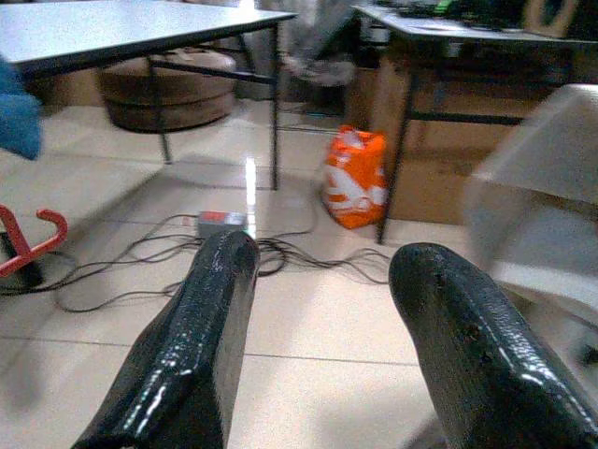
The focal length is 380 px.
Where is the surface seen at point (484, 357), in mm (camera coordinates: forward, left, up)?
(61, -30, -22)

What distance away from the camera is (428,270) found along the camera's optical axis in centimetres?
8.2

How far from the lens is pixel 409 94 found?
3.310ft

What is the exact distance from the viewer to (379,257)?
1.21 m

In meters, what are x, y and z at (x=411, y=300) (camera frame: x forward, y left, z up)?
(0.090, -0.027, -0.019)

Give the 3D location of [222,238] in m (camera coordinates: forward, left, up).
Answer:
(0.091, 0.018, -0.004)

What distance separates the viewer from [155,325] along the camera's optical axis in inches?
2.53

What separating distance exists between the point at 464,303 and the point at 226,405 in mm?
47

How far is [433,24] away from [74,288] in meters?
1.22

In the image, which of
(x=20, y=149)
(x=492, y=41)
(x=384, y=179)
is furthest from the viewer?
(x=384, y=179)

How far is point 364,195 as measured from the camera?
1231mm

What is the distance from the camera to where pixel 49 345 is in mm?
882

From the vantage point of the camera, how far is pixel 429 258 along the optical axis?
8.5cm

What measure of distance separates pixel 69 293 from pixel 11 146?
66.1cm

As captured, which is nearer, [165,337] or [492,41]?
[165,337]

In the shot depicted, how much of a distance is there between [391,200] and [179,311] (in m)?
1.17

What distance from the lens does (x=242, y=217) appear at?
1.17 m

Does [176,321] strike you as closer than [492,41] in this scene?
Yes

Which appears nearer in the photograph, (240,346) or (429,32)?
(240,346)

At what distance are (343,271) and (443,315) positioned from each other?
1.08 metres

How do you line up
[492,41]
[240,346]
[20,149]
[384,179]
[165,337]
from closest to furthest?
[165,337] < [240,346] < [20,149] < [492,41] < [384,179]

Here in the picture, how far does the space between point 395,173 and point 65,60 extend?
2.866ft

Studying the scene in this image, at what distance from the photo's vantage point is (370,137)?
4.265 feet
